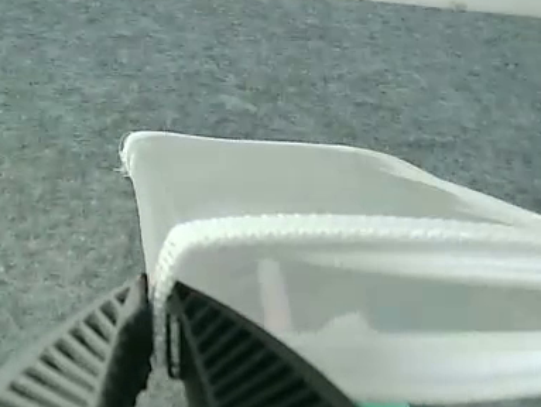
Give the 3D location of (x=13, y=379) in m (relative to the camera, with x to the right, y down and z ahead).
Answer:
(-0.038, 0.026, 0.092)

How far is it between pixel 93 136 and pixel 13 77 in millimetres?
56

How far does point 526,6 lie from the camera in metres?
0.384

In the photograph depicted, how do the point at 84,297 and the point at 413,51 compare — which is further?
the point at 413,51

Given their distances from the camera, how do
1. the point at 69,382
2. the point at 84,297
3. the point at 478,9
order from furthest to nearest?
the point at 478,9
the point at 84,297
the point at 69,382

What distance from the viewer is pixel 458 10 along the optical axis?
0.371m

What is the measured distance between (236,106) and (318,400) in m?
0.228

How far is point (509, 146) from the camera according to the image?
0.313m

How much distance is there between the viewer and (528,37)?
36.3 cm

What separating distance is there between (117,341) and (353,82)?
0.806 feet

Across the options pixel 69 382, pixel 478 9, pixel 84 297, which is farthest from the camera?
pixel 478 9

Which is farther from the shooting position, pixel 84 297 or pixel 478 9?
pixel 478 9

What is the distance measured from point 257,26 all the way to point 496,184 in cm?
14.6

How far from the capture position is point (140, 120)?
0.965 ft

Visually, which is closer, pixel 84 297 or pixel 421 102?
pixel 84 297

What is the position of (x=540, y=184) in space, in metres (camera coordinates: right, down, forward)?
(0.122, -0.009, 0.301)

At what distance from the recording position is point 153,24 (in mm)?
335

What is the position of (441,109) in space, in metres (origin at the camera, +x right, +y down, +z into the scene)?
(0.083, -0.046, 0.321)

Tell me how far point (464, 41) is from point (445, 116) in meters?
0.060

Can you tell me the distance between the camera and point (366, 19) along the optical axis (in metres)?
0.357

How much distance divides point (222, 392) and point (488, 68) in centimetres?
29.3

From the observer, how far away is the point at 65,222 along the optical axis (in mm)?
257

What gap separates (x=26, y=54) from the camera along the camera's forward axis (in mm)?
310
